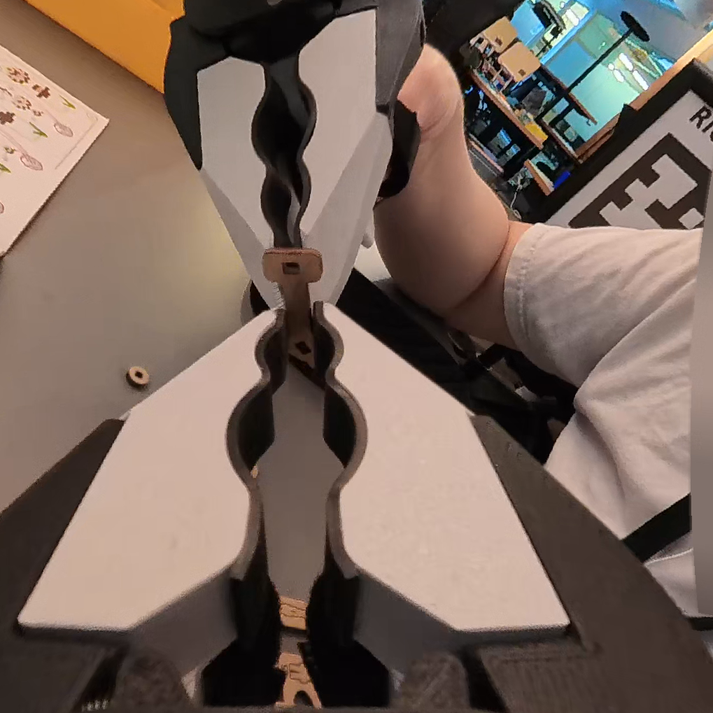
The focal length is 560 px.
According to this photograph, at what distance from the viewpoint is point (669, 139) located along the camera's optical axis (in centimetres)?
72.9

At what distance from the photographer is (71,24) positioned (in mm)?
359

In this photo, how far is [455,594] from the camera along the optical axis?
69 millimetres

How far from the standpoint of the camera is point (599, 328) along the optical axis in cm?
40.3

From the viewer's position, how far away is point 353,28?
178 mm

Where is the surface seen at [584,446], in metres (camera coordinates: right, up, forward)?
(0.149, -0.060, 0.390)

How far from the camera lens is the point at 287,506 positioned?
241 millimetres

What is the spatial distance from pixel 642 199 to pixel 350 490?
2.576ft

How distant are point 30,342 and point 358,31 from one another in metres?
0.16

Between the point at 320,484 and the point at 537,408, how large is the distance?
30.8cm

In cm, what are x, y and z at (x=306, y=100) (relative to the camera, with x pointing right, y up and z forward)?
(-1.7, 8.0, 17.6)

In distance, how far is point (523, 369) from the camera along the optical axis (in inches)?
20.14

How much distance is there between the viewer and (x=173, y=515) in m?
0.08

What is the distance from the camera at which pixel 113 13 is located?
35.7 cm

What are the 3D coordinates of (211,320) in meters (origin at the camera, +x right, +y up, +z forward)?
(-0.076, 0.018, 0.283)
